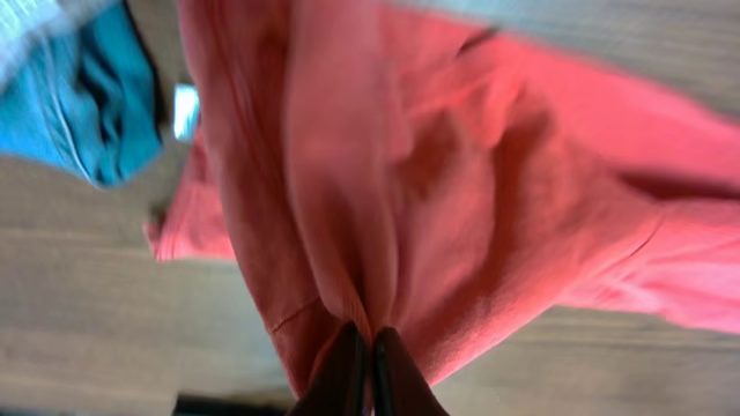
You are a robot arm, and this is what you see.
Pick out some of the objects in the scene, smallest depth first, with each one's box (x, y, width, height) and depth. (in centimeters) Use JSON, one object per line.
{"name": "blue cloth", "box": [0, 2, 161, 185], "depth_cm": 18.3}
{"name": "small white object", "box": [172, 84, 28, 59], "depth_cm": 21.4}

